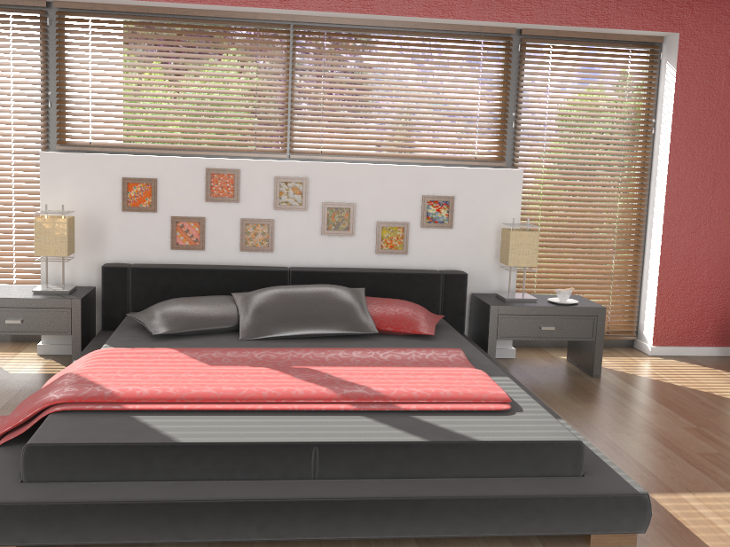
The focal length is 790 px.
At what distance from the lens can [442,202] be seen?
4.86 metres

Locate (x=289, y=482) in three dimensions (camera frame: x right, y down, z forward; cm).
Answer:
(-24, 68, 256)

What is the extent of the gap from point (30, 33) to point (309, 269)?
2225 mm

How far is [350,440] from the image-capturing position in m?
2.62

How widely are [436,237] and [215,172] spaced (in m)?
1.41

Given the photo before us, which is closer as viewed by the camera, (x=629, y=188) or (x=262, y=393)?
(x=262, y=393)

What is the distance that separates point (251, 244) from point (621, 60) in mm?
2705

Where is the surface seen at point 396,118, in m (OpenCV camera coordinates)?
(0.20, -0.99, 5.01)

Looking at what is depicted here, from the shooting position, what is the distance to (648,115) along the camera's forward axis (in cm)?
527

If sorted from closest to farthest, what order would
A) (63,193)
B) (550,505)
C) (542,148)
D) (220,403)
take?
(550,505) → (220,403) → (63,193) → (542,148)

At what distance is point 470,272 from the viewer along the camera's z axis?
4.96 m

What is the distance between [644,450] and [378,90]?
2731mm

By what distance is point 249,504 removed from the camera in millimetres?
2425

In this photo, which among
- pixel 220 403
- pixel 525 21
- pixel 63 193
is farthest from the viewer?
pixel 525 21

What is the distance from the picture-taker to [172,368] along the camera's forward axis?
3.19 meters

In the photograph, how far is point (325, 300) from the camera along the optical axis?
13.5 ft

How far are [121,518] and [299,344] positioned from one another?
1.63 meters

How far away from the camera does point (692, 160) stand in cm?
515

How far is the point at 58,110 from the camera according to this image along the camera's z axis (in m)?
4.76

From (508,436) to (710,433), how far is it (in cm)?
159

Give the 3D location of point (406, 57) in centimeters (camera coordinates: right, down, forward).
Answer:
(26, -137, 496)

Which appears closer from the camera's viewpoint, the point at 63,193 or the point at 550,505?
the point at 550,505

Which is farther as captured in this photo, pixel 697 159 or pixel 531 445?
pixel 697 159
